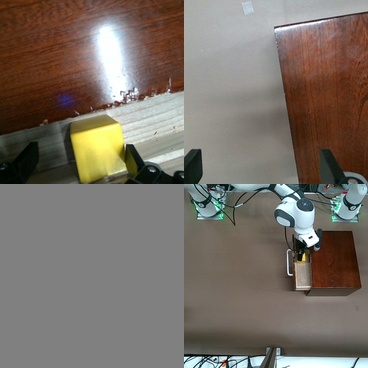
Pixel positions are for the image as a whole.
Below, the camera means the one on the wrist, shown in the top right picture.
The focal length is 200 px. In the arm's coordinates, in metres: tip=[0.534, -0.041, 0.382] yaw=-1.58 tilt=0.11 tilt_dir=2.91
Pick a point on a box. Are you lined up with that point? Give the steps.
Box: pixel (360, 97)
Where the gripper would land: (272, 74)
Offset right in the image ~ 0.152 m
Offset up in the image ~ -0.006 m
Image right, in the arm's axes = (cos(yaw), sin(yaw)) = (cos(-1.58), sin(-1.58)) = (-0.009, -1.000)
Image up, in the arm's axes = (-sin(yaw), cos(yaw)) = (1.000, -0.009)
Move = offset right * image right + offset up * image up = 0.152 * (-0.009, -1.000) + (-0.006) * (1.000, -0.009) = (-0.007, -0.152) m
Target = tip + move = (0.534, -0.041) + (-0.007, -0.152) = (0.527, -0.193) m
Distance to move = sqrt((-0.007)**2 + (-0.152)**2) = 0.152 m
Lined up (within 0.02 m)? 0.152 >= 0.02, so no
